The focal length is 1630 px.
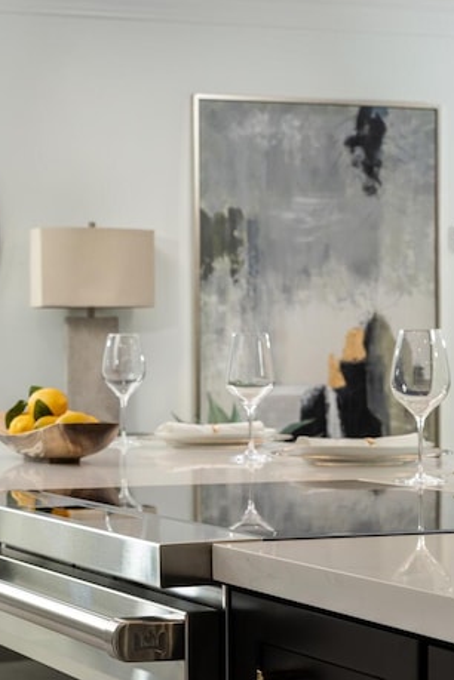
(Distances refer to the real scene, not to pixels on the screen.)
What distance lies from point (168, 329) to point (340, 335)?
728mm

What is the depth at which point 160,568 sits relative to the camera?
1785 mm

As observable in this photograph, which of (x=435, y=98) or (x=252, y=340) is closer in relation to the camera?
(x=252, y=340)

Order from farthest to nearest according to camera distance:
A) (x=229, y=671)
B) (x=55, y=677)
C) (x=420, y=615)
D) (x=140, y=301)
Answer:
(x=140, y=301)
(x=55, y=677)
(x=229, y=671)
(x=420, y=615)

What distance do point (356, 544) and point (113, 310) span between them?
481cm

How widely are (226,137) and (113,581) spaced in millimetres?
4809

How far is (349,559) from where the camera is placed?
1.63 meters

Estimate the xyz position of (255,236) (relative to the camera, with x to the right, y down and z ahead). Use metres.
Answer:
(0.12, -0.43, 6.71)

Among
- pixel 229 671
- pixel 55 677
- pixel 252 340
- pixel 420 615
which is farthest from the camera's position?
pixel 252 340

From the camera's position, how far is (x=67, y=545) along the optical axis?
2.05 meters

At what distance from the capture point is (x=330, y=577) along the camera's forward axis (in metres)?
1.55

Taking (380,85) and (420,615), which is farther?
(380,85)

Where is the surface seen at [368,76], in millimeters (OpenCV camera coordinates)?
(602, -1124, 6970)

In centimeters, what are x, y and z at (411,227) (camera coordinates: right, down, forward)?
(78, -48, 697)

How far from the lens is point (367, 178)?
690 cm

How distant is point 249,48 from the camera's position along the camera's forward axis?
267 inches

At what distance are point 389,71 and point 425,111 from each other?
232mm

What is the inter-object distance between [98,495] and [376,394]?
14.9 ft

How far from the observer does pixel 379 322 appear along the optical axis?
690 cm

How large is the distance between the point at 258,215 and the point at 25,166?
3.21ft

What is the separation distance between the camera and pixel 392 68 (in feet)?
23.0

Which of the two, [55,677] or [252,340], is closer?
[55,677]

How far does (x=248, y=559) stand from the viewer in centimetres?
171
